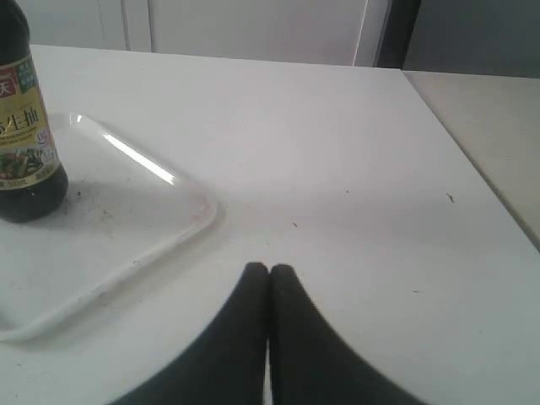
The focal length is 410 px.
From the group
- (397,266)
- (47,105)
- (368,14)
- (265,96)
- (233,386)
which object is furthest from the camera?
(368,14)

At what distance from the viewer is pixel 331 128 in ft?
1.728

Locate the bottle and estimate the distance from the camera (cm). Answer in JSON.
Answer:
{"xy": [25, 143], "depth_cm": 31.1}

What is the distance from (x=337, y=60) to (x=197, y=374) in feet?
3.780

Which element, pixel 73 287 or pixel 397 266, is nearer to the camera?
pixel 73 287

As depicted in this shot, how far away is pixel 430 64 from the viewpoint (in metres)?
1.072

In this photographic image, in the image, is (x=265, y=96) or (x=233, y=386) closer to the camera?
(x=233, y=386)

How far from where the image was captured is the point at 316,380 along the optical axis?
0.065 m

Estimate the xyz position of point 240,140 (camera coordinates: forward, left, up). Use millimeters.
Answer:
(486, 34, 52)

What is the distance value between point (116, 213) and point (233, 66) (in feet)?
1.260

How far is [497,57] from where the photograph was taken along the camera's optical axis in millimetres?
961

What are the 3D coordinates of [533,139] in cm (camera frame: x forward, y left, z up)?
(55.1, -34.7, 5.9)

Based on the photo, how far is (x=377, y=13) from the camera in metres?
1.063

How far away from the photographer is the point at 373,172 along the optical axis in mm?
452

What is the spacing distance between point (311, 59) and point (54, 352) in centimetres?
101.4

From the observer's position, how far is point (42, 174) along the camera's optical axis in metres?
0.333

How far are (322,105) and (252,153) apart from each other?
6.60 inches

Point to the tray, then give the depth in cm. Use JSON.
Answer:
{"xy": [144, 248], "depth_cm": 33.6}

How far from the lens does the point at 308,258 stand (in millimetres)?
341
